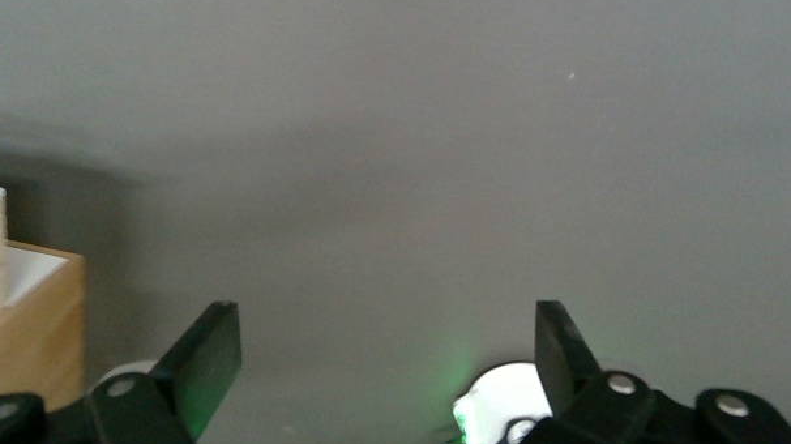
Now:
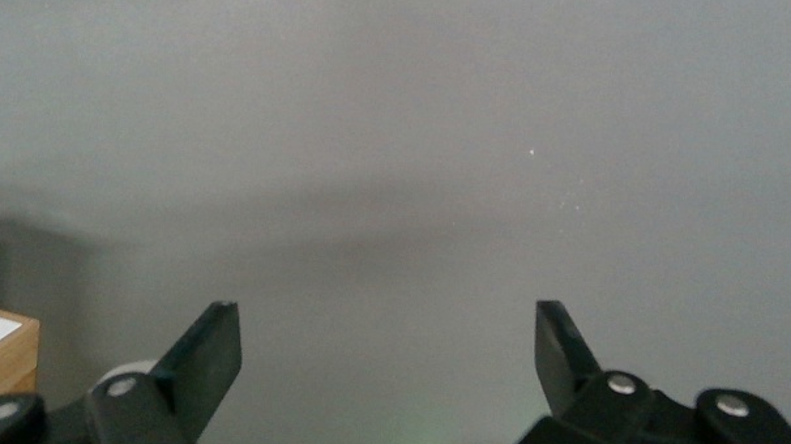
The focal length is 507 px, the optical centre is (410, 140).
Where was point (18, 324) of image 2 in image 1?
[63, 259]
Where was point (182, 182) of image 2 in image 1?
[223, 114]
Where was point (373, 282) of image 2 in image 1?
[415, 205]
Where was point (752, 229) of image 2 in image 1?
[768, 144]
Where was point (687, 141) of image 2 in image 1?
[717, 63]
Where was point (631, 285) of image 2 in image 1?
[655, 199]
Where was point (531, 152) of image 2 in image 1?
[571, 76]
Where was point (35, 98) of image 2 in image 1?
[63, 31]
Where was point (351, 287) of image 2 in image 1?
[394, 211]
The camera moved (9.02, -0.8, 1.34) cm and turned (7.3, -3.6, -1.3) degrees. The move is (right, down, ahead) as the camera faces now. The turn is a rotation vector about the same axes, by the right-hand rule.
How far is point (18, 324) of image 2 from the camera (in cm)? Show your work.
In image 1: (63, 259)
Lens distortion: small
With the camera's turn undone = (63, 259) rotated by (-7.3, 3.6, 1.3) degrees = (93, 316)
Shift in x = 93 − 18 = 75 px
Pixels from centre = 93 − 410 = -317 px
Depth = (focal length × move right − pixels from centre × move ahead) / shift = (507 × 9.02 − (-317) × 1.34) / 75 = (4573.14 − (-424.78)) / 75 = 4997.92 / 75 = 66.6 cm
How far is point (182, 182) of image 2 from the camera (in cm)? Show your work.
In image 1: (223, 114)
Lens distortion: small
With the camera's turn undone = (223, 114) rotated by (-7.3, 3.6, 1.3) degrees = (258, 175)
Shift in x = 258 − 182 = 76 px
Pixels from centre = 258 − 410 = -152 px
Depth = (focal length × move right − pixels from centre × move ahead) / shift = (507 × 9.02 − (-152) × 1.34) / 76 = (4573.14 − (-203.68)) / 76 = 4776.82 / 76 = 62.9 cm
